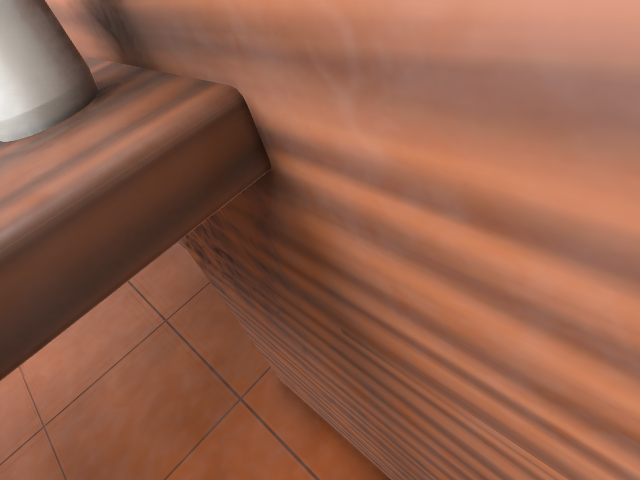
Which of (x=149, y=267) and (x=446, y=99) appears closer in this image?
(x=446, y=99)

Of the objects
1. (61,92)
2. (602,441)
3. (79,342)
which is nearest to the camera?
(602,441)

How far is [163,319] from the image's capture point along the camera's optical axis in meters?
1.15

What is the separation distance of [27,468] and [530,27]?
126.8 centimetres

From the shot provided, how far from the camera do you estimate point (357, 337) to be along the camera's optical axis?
12.03 inches

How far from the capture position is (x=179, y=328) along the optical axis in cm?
111.2

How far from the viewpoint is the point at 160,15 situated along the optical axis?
7.43 inches

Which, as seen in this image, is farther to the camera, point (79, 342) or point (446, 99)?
point (79, 342)

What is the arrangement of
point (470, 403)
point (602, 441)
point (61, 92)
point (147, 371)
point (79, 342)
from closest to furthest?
point (602, 441), point (61, 92), point (470, 403), point (147, 371), point (79, 342)

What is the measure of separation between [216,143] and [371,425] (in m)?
0.45

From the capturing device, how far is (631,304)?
112 millimetres

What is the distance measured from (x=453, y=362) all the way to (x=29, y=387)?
1304 mm

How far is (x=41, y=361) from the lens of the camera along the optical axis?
115.6 centimetres

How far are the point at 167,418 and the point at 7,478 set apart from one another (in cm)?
40.2

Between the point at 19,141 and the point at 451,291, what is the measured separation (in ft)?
0.77

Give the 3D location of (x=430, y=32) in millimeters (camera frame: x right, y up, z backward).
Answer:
(28, 54, -100)

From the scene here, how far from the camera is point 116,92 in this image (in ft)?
0.74

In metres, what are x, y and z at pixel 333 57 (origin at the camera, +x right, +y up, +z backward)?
(0.004, 0.061, -0.129)

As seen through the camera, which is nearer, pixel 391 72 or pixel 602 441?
pixel 391 72

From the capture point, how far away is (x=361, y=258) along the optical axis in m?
0.21

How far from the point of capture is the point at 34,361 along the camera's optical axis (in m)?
1.16

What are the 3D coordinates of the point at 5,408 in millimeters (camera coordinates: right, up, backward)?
(-865, -463, -1067)

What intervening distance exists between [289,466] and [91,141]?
788 mm
